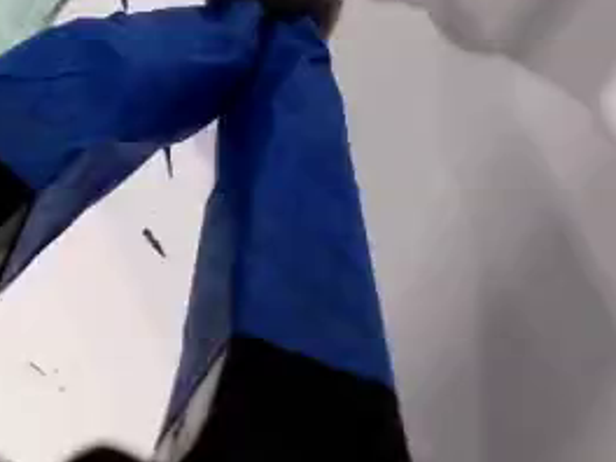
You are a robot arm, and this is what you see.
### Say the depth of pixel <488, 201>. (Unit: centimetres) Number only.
15.7

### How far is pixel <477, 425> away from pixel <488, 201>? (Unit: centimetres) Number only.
3.6

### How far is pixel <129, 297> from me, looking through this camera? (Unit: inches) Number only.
8.2

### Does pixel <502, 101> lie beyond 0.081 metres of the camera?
yes

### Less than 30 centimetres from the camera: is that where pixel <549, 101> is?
yes

